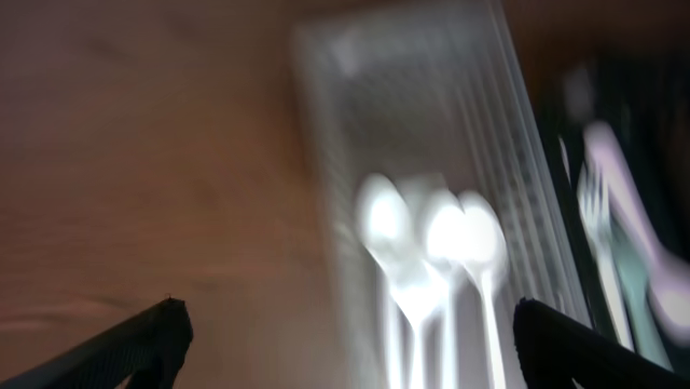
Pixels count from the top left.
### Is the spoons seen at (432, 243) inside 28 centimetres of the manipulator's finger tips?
yep

